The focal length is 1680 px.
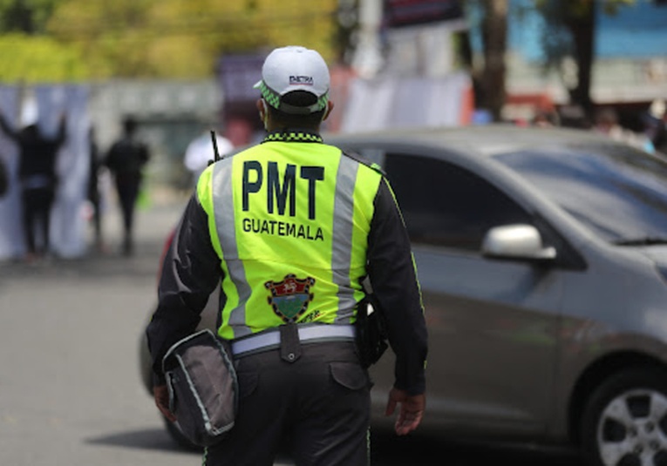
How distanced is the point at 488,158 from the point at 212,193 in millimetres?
3172

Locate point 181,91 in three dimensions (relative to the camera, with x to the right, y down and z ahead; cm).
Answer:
(-577, -541, 6406)

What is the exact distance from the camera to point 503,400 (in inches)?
277

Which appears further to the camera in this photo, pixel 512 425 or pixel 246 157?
pixel 512 425

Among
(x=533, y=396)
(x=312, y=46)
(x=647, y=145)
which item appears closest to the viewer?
(x=533, y=396)

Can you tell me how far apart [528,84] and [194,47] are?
71.6ft

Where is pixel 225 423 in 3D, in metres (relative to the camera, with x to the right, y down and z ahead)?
(-0.27, 0.47, 4.16)

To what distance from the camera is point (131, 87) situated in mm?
64312

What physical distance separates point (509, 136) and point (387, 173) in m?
0.59

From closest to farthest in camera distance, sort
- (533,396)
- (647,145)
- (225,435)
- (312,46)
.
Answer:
(225,435)
(533,396)
(647,145)
(312,46)

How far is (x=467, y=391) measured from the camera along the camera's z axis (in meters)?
7.12

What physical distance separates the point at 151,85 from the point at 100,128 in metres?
3.31

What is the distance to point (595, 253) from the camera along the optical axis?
6863 millimetres

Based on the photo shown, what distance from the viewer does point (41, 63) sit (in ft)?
218

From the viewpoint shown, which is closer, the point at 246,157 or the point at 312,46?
the point at 246,157

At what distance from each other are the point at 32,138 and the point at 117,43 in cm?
5138

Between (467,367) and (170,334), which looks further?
(467,367)

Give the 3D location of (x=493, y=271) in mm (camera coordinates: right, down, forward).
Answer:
(677, 162, 7105)

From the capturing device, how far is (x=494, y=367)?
703 cm

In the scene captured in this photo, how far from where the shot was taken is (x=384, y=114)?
21.8m

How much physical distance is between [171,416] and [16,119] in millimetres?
17781

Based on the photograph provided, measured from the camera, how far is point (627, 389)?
666 centimetres

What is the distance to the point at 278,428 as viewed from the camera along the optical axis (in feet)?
13.9
